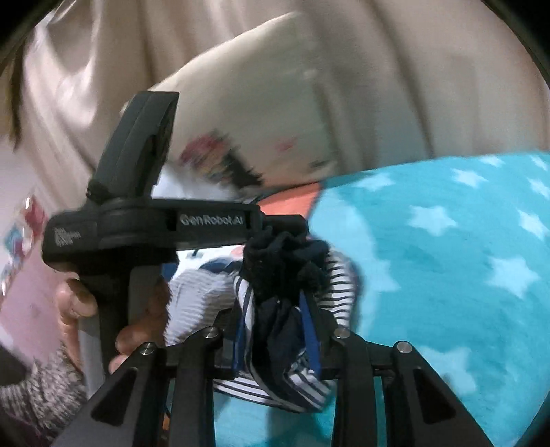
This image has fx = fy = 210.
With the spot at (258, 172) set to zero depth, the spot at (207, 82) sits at -12.3 centimetres.
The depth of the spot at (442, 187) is 20.5 centimetres.
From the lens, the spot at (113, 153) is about 7.4 centimetres away.
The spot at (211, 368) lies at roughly 6.4 centimetres from the camera.
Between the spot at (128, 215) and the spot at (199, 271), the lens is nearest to the spot at (128, 215).
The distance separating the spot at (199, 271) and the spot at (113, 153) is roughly 21.3 centimetres.
